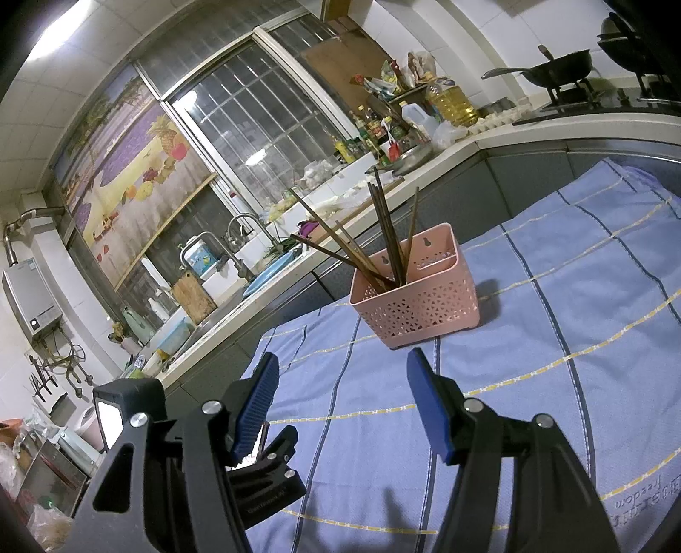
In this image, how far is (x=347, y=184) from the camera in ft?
4.064

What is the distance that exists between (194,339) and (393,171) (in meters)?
1.132

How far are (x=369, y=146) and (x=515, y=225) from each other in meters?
1.004

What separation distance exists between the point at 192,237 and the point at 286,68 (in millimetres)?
1117

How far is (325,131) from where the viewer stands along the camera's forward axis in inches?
52.90

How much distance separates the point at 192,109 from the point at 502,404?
1900mm

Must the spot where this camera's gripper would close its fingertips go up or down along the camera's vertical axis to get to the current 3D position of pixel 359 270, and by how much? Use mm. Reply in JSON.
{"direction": "up", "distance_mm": 66}

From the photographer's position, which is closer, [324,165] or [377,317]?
[377,317]

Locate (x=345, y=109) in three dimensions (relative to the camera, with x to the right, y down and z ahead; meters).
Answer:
(0.020, -0.981, 1.193)

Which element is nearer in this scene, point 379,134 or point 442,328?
point 442,328

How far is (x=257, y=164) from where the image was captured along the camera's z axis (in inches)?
53.22

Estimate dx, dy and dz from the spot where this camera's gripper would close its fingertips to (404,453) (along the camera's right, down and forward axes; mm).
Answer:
(68, 146, 119)

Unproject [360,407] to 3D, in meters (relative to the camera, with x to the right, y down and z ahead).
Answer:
(0.026, 0.165, 0.343)

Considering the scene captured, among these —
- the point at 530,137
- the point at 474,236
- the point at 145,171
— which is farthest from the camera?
the point at 145,171

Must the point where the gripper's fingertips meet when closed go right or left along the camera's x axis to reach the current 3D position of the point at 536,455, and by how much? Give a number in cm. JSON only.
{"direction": "right", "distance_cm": 5.5}

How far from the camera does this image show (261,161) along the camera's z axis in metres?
1.354

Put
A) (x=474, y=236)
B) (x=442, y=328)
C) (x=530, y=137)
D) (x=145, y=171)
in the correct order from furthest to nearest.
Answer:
(x=145, y=171), (x=474, y=236), (x=530, y=137), (x=442, y=328)

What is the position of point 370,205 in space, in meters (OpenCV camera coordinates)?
(0.092, -0.273, 0.830)

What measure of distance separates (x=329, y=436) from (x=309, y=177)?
3.877 ft

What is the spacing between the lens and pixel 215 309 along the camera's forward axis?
1.304m

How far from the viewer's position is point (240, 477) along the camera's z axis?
0.122 m

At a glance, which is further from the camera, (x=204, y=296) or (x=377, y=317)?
(x=204, y=296)

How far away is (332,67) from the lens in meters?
1.085

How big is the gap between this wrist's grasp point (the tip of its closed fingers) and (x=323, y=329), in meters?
0.457

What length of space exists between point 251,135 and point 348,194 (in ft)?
2.714

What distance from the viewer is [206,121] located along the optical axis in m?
1.202

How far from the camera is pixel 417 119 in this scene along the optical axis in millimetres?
982
